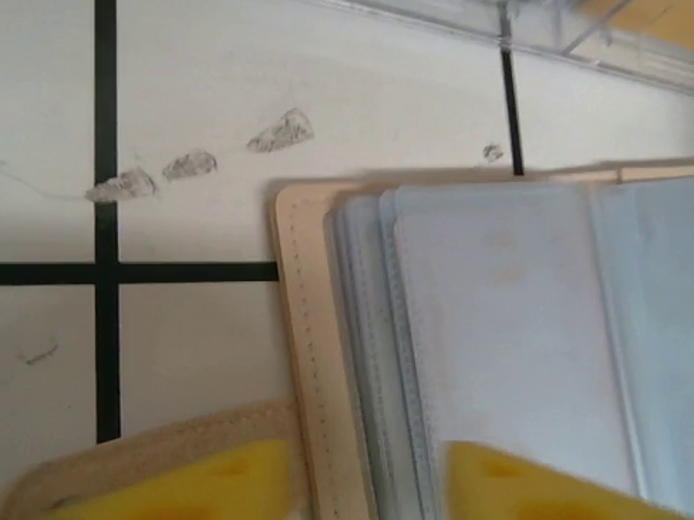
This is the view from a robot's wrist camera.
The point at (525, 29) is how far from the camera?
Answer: 6.1 inches.
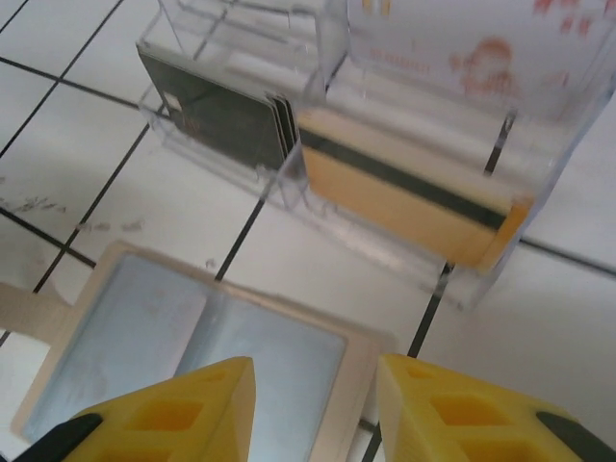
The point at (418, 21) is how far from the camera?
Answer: 5.5 inches.
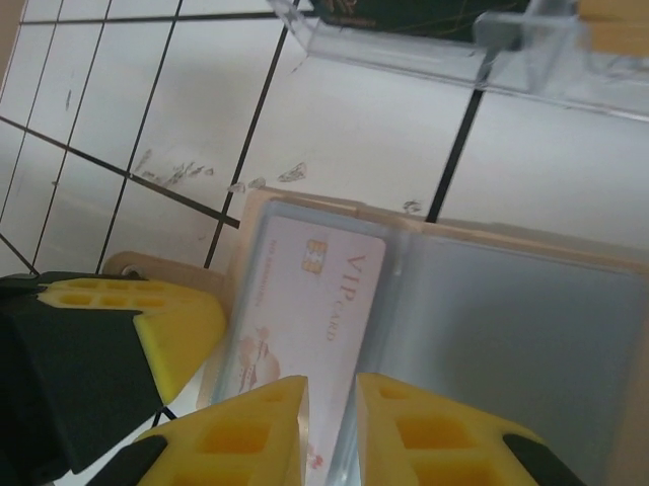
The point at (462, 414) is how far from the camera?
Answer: 2.7 inches.
